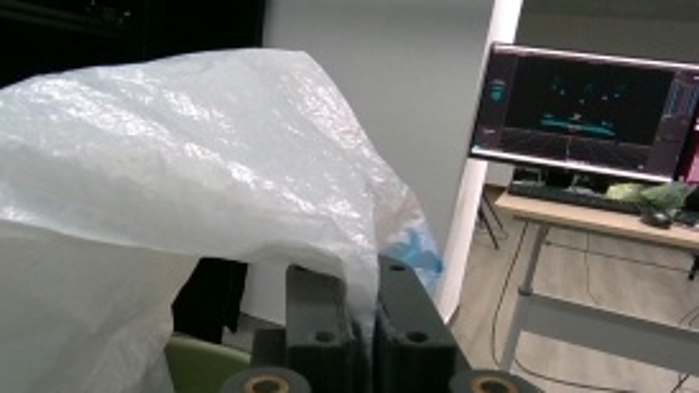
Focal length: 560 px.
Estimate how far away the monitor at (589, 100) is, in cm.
163.6
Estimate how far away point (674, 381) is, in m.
2.245
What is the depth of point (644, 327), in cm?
175.7
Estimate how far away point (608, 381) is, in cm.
218.8
